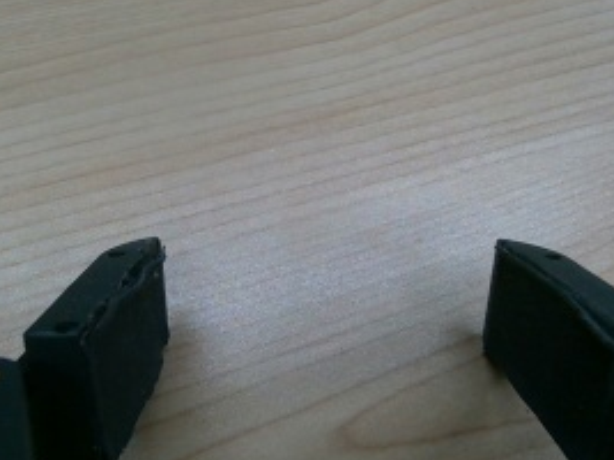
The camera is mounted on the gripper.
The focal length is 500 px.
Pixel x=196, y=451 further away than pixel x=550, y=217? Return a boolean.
False
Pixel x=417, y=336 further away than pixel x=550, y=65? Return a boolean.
False
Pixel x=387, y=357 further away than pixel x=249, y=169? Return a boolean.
False
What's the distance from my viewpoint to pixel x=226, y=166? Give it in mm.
131
